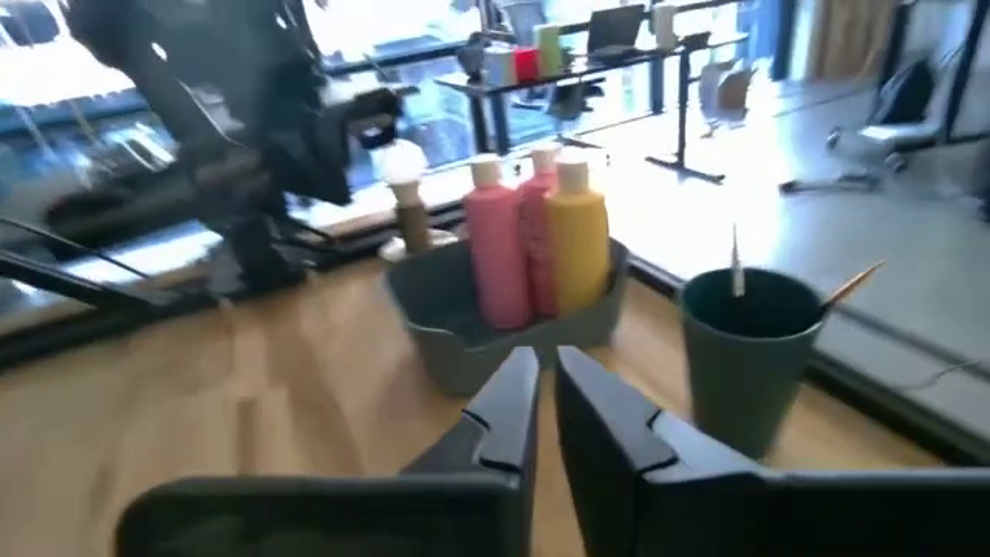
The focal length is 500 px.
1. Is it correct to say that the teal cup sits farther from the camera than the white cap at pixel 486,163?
No.
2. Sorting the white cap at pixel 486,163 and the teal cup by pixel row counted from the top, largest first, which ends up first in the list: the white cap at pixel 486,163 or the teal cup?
The teal cup.
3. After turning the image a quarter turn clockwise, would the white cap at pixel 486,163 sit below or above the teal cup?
Above.
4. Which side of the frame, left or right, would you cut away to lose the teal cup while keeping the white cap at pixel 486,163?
Right.
